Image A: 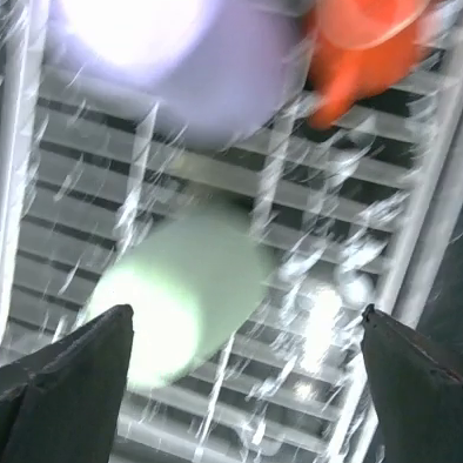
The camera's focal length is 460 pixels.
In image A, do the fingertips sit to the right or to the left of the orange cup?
left
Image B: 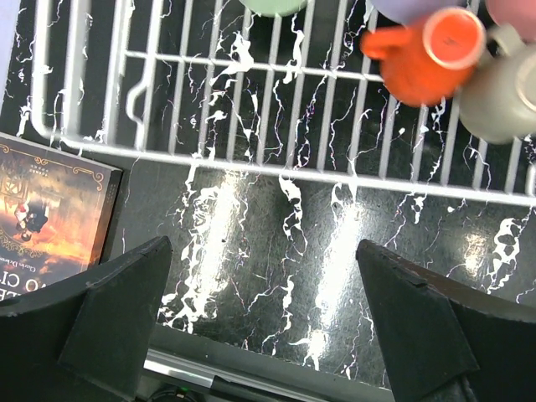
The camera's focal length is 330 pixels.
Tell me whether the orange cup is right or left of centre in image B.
right
